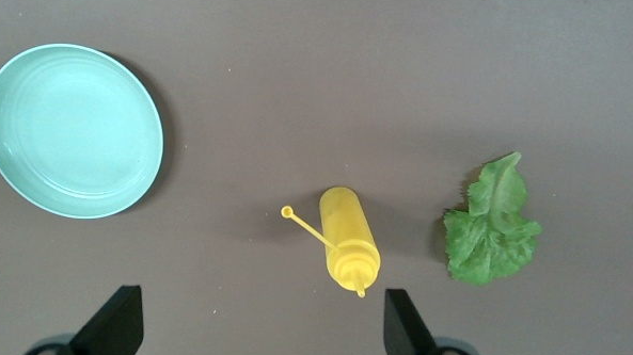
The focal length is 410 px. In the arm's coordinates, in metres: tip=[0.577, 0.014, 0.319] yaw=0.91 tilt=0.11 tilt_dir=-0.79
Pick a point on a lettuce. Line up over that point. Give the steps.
Lettuce: pixel (493, 229)
Going straight down, the gripper lands at: (285, 135)
Offset right in the image ≈ 0.249 m
Offset up in the image ≈ -0.115 m
Image right, in the arm's axes = (cos(yaw), sin(yaw)) = (cos(0.91), sin(0.91)) = (0.614, 0.790)
Image up, in the arm's axes = (-sin(yaw), cos(yaw)) = (-0.790, 0.614)
Move = offset right × image right + offset up × image up = 0.249 × (0.614, 0.790) + (-0.115) × (-0.790, 0.614) = (0.244, 0.126) m
New position = tip + move = (0.577, 0.014) + (0.244, 0.126) = (0.821, 0.140) m
Length of the move = √(0.244² + 0.126²) = 0.275 m
Lined up already (within 0.02 m)? 0.275 ≥ 0.02, so no
